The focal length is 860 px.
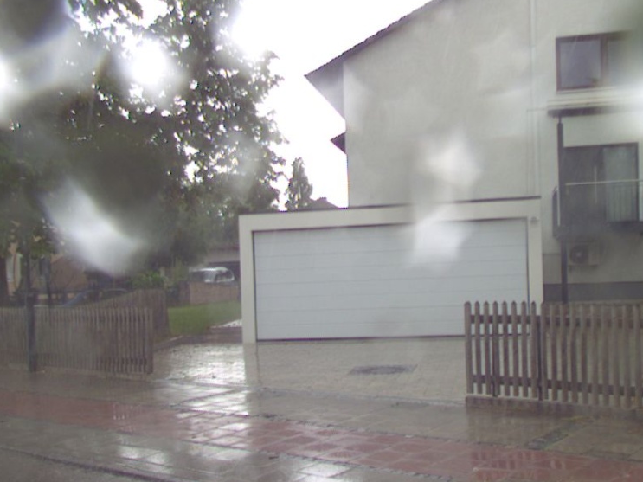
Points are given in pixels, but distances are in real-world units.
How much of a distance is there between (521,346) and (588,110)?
14.7 metres

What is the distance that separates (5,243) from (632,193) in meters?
15.1

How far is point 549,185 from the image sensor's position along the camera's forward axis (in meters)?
22.5

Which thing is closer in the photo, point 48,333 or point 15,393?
point 15,393

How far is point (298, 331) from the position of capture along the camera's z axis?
17503 mm

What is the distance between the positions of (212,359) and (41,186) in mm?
6577

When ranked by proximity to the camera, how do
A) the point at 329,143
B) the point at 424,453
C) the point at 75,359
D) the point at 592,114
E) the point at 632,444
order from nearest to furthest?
the point at 632,444, the point at 75,359, the point at 424,453, the point at 592,114, the point at 329,143

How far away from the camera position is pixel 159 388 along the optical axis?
12014 mm

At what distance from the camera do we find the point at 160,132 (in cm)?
1971

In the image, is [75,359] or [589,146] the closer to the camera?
[75,359]

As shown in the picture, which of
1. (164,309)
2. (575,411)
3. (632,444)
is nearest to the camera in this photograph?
(632,444)

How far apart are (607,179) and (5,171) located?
574 inches

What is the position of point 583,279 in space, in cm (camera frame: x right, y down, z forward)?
(670, 99, 2220)

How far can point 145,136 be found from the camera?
20410mm

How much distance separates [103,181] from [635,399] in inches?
564

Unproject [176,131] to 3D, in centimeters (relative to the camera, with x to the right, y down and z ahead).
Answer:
(-335, -244, 1999)

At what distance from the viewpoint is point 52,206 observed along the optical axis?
62.8ft

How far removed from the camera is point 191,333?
61.6ft

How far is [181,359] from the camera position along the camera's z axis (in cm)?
1564

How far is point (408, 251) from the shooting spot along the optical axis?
56.2ft

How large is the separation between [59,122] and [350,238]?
7.85 metres

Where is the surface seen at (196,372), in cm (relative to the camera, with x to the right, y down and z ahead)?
(-198, 202, 1346)

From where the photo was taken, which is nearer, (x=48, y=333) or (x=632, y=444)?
(x=632, y=444)
